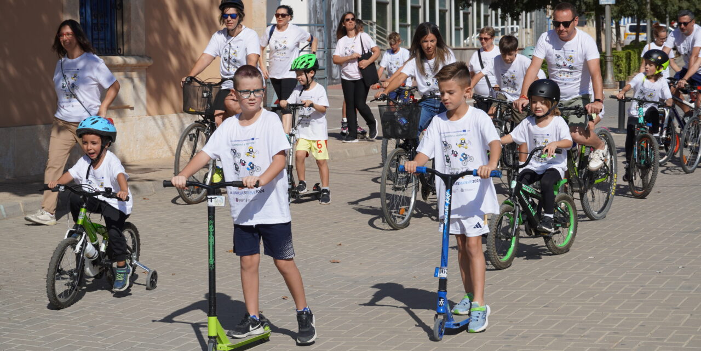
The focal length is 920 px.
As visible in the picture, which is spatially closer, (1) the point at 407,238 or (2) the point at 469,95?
(2) the point at 469,95

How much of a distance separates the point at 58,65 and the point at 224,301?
370 cm

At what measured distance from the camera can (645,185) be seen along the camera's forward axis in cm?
1063

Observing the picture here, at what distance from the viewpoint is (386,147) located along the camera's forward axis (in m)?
11.7

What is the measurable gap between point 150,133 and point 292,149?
3699mm

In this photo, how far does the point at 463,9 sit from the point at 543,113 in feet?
112

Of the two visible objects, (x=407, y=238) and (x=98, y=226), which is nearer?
(x=98, y=226)

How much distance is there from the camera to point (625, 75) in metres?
34.4

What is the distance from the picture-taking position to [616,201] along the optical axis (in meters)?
10.5

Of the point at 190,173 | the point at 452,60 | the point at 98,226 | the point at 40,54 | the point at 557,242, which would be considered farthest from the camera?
the point at 40,54

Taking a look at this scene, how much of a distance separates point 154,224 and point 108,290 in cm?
231

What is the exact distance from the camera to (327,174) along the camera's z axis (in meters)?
10.2

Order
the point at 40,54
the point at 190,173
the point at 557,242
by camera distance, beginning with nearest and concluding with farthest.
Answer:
the point at 190,173 → the point at 557,242 → the point at 40,54

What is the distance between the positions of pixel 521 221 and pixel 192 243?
2994mm

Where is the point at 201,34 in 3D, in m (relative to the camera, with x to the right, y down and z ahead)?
(-2.33, -2.21, 14.39)

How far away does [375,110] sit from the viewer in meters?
21.3

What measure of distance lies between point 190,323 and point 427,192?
448 cm

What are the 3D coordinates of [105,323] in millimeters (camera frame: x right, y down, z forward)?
(-1604, 966, 6012)

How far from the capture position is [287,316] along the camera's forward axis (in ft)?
20.2

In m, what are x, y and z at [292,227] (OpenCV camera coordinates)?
(-0.58, 0.52, 9.19)

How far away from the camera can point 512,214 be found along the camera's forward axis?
7.26 meters

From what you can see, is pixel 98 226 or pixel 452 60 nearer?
pixel 98 226

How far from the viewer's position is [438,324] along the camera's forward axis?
5.45 m
